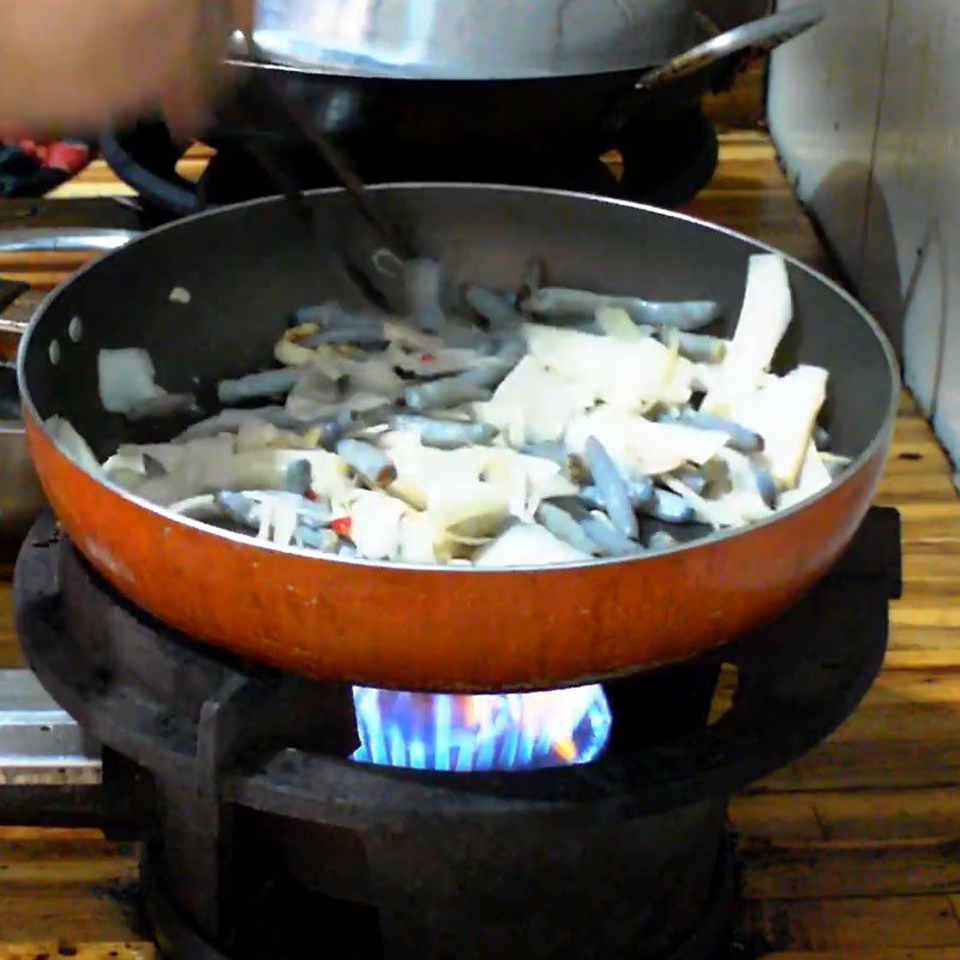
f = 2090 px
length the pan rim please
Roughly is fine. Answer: I'd put the pan rim at 29 centimetres.
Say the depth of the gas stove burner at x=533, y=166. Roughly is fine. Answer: Close to 97 centimetres.
